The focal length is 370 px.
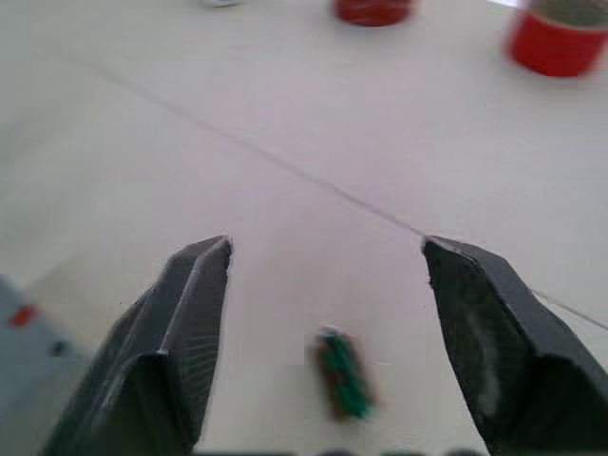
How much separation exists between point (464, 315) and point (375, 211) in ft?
0.671

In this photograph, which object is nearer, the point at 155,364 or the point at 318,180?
the point at 155,364

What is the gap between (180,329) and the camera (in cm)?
6.1

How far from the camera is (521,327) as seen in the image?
0.060 metres

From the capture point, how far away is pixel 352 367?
0.616ft

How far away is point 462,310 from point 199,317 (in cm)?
5.3

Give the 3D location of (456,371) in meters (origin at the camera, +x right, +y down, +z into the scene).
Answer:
(0.034, 0.032, 0.081)

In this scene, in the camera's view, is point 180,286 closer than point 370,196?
Yes

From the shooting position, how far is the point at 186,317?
65 mm

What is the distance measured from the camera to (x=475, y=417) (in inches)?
2.86

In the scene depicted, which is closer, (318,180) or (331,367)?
(331,367)

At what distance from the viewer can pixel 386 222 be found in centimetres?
26.7

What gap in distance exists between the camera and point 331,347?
0.636ft

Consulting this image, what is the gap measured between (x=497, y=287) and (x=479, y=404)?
2.3 cm

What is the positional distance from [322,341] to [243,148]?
0.189m

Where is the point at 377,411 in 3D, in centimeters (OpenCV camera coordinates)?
(3.7, 9.2, 18.3)

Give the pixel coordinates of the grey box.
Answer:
(29,332)

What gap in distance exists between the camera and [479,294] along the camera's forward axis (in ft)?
0.232
